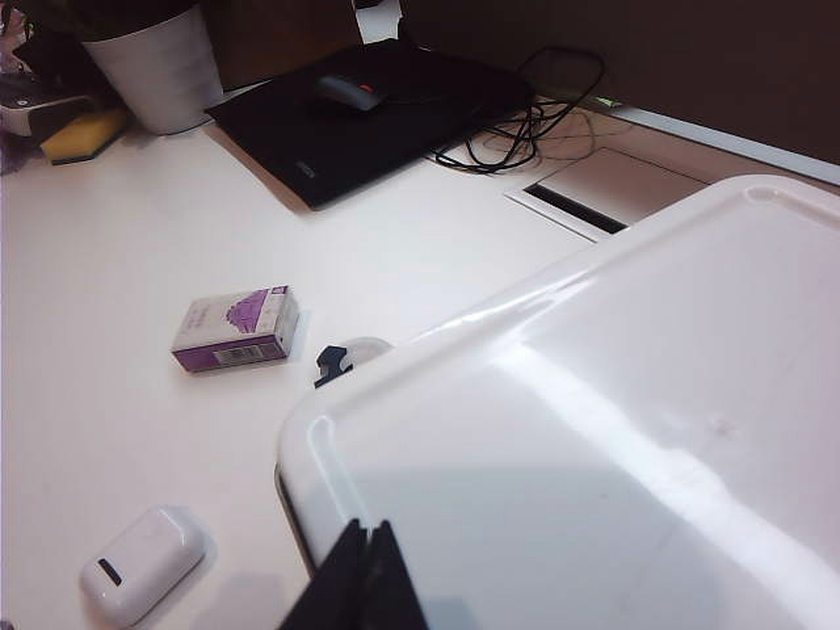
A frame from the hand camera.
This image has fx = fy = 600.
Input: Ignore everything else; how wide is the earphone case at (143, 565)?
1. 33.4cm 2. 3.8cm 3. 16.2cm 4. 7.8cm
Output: 2.
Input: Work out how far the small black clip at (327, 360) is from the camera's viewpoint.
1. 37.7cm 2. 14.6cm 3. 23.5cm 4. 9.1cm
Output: 1.
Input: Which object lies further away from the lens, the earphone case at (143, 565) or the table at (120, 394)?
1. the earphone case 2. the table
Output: 2.
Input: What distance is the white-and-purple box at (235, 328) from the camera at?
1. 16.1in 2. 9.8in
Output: 1.
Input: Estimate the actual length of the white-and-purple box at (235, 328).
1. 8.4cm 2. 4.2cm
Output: 1.
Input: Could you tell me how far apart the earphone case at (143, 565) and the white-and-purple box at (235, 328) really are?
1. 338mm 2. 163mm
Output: 2.
